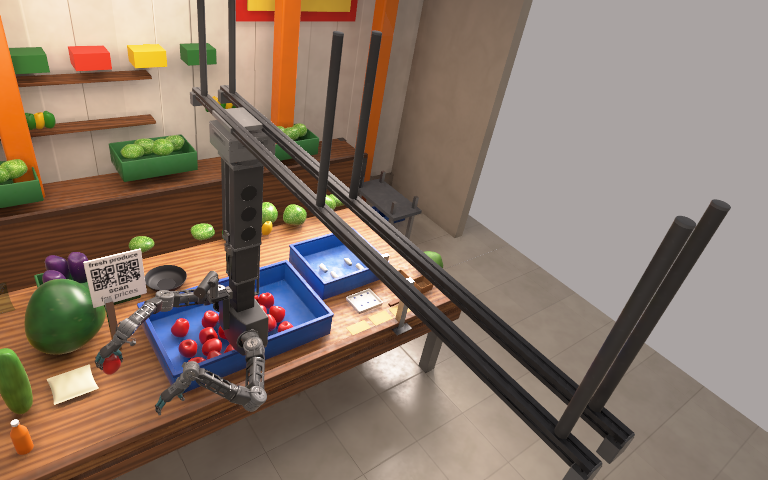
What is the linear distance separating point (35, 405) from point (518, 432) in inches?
130.63

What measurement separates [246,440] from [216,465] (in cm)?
26.1

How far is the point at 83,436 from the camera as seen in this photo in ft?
8.795

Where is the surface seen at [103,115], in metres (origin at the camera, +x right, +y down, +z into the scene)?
(-2.394, -1.063, 4.394)

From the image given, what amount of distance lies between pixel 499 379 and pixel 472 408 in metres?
3.189

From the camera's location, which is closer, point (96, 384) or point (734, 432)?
point (96, 384)

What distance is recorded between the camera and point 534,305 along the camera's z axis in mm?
5489

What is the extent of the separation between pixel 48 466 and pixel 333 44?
2.418 m

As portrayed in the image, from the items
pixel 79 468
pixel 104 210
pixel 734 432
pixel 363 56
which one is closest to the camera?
pixel 79 468

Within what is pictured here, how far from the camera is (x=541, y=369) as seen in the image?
1328 mm

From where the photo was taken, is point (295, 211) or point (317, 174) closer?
point (317, 174)

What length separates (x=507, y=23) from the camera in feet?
16.320

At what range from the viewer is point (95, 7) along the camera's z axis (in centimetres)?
393.9

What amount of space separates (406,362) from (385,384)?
327 millimetres

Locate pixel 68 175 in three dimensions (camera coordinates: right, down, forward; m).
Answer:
(-2.750, -0.562, 4.487)

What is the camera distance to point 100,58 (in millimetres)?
3932

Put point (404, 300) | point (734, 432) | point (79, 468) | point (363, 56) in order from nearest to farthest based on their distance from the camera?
1. point (404, 300)
2. point (79, 468)
3. point (734, 432)
4. point (363, 56)

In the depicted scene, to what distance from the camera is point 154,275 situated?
370.8 centimetres

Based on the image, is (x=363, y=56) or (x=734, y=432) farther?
(x=363, y=56)

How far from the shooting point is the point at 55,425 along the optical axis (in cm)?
270.5

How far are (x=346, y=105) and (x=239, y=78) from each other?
1358 mm

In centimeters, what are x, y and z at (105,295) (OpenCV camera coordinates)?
(-164.2, 32.7, 303.5)

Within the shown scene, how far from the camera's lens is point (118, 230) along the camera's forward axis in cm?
431.9
